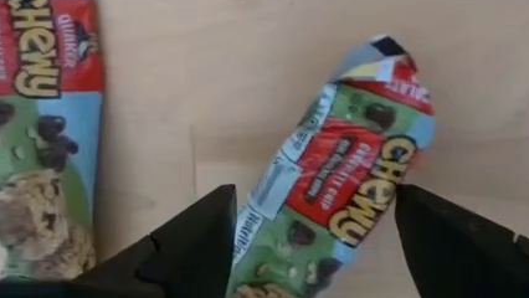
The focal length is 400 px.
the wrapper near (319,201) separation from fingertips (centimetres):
0.3
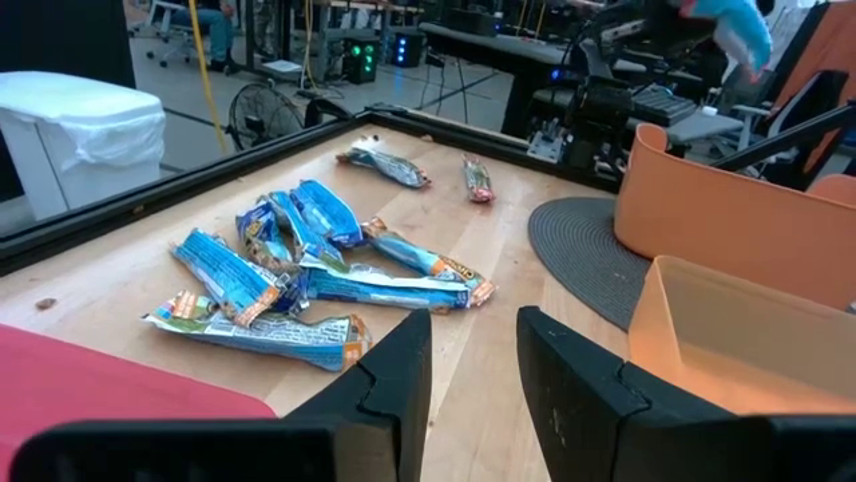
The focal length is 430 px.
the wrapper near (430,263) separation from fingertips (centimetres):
25.2
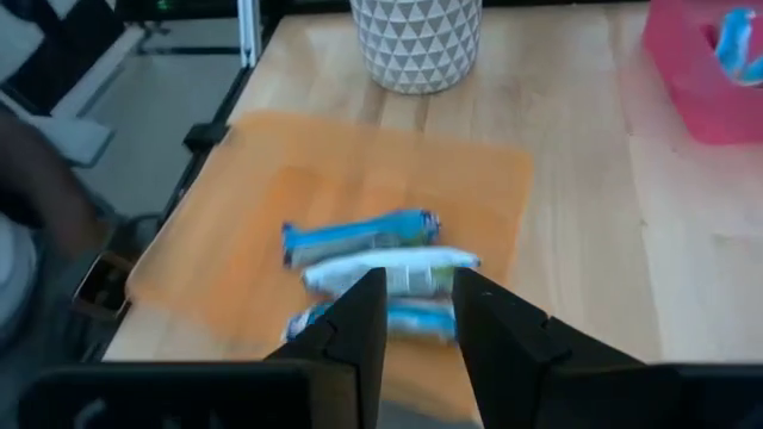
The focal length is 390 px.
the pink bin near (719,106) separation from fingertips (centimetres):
34.5
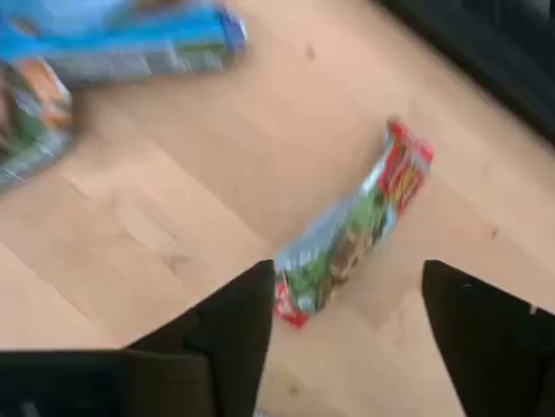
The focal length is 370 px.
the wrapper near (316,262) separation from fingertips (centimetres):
8.5
